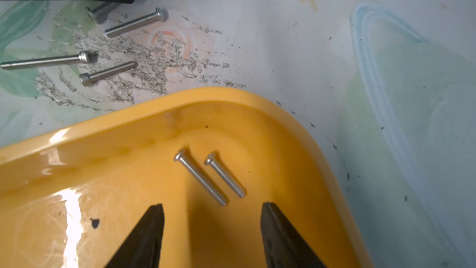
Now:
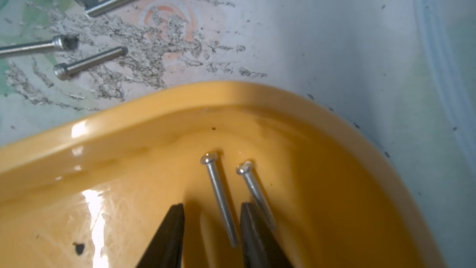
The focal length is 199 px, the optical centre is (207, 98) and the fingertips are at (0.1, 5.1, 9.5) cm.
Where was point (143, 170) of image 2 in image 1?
[149, 158]
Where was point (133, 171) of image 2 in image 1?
[142, 160]
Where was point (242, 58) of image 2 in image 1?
[227, 72]
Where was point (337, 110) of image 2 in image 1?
[298, 113]
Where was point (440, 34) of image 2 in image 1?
[370, 59]
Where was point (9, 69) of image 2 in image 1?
[39, 76]
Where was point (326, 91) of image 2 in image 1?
[289, 99]
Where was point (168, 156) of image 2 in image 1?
[169, 148]
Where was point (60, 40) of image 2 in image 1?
[85, 54]
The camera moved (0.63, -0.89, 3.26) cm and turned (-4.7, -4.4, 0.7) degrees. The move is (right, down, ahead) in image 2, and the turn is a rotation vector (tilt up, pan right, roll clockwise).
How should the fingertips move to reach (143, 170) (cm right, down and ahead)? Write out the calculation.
Match in image 1: (149, 158)
Lens distortion: small
Without the rotation = (149, 158) rotated by (4.7, 4.4, -0.7) degrees = (167, 140)
Shift in y = 140 - 170 = -30 px
Pixels from centre = 140 - 98 = 42 px
Depth = (focal length × move down - pixels from centre × move ahead) / shift = (199 × (-0.89) - 42 × 3.26) / (-30) = (-177.11 - 136.92) / (-30) = -314.03 / (-30) = 10.5 cm
Right of the camera ≈ -3.4 cm
Down from the camera ≈ 3.5 cm
From the fingertips = (right, down, depth) - fingertips = (-3.4, 3.5, 10.5) - (0.1, 5.1, 9.5) = (-3.5, -1.6, 1.0) cm
Between the fingers? no
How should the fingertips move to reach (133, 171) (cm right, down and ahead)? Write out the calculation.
Match in image 1: (142, 160)
Lens distortion: small
Without the rotation = (142, 160) rotated by (4.7, 4.4, -0.7) degrees = (160, 142)
Shift in y = 142 - 171 = -29 px
Pixels from centre = 142 - 98 = 44 px
Depth = (focal length × move down - pixels from centre × move ahead) / shift = (199 × (-0.89) - 44 × 3.26) / (-29) = (-177.11 - 143.44) / (-29) = -320.55 / (-29) = 11.1 cm
Right of the camera ≈ -4.1 cm
Down from the camera ≈ 3.7 cm
From the fingertips = (right, down, depth) - fingertips = (-4.1, 3.7, 11.1) - (0.1, 5.1, 9.5) = (-4.2, -1.4, 1.6) cm
Between the fingers? no
